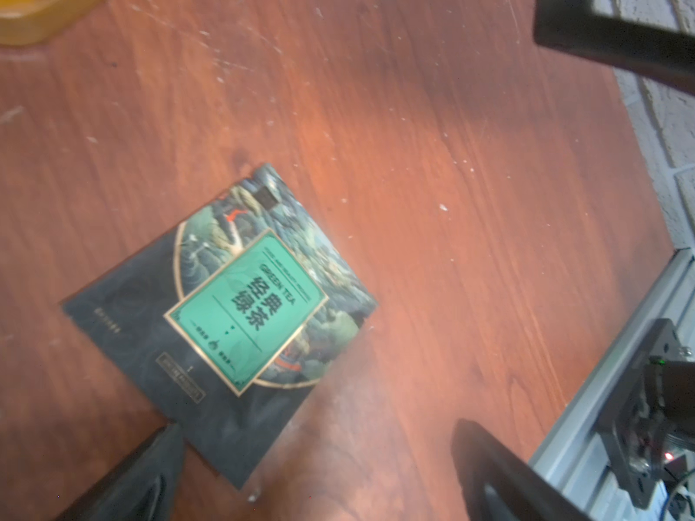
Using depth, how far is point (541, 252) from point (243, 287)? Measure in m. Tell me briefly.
Looks like 0.239 meters.
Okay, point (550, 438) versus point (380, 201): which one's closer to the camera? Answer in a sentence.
I'd say point (380, 201).
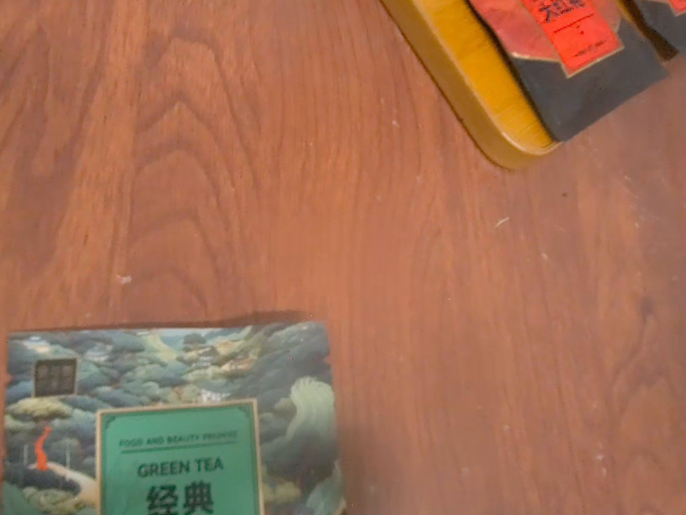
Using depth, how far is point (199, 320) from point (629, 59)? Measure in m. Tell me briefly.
Looks like 0.208 meters.
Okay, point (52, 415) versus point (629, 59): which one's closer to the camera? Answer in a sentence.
I'd say point (52, 415).
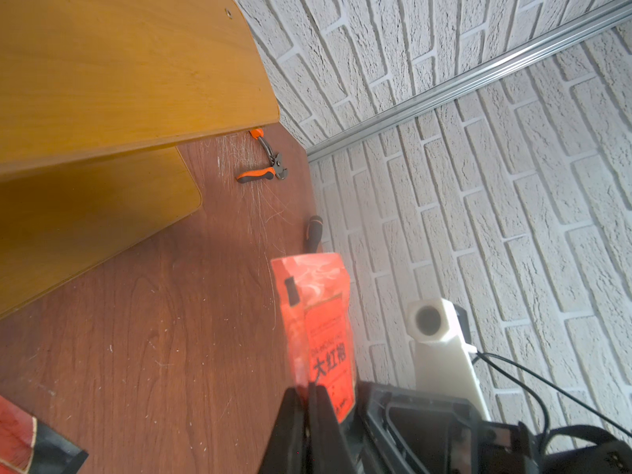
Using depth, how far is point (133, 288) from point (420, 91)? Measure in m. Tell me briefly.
Looks like 0.710 meters.
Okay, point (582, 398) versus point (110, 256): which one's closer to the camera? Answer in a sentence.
I'd say point (110, 256).
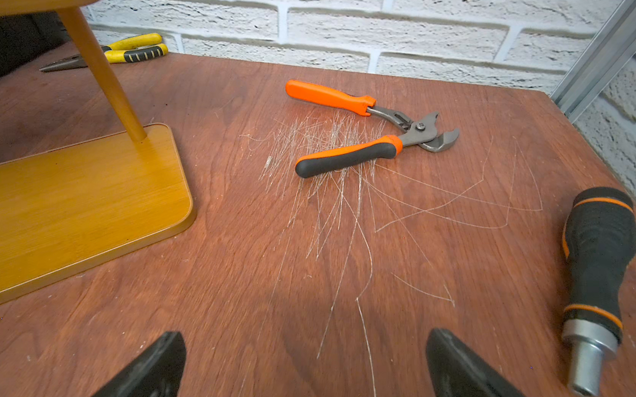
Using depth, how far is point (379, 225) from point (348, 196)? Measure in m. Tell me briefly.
Looks like 0.036 meters.
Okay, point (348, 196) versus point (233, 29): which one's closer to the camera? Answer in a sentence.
I'd say point (348, 196).
